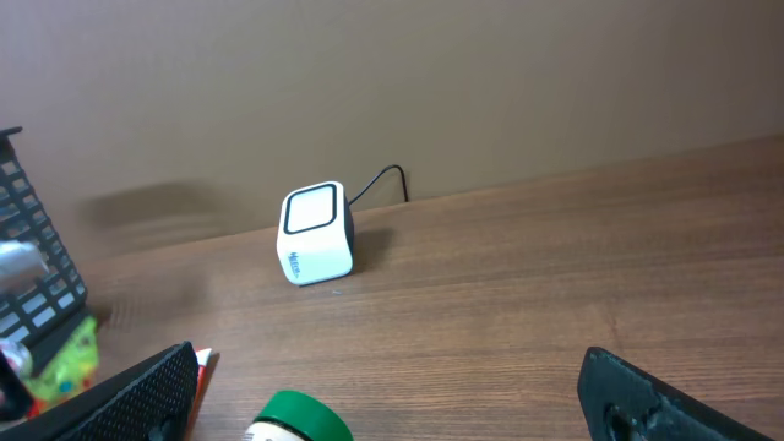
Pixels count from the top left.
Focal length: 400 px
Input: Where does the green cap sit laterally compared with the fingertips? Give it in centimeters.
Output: 5.7 centimetres to the left.
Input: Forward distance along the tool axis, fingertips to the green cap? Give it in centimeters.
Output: 10.0 centimetres.
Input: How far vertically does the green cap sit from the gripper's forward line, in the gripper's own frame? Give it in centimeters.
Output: 13.6 centimetres down.
